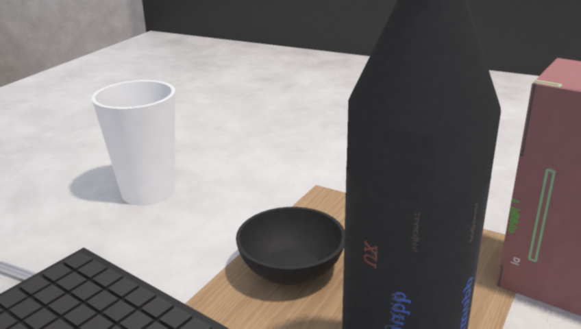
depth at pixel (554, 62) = 0.417m.
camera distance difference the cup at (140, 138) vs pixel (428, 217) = 0.253m.
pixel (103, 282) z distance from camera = 0.446m.
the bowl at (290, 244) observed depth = 0.502m.
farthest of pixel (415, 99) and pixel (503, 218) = Pixel (503, 218).
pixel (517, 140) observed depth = 0.697m.
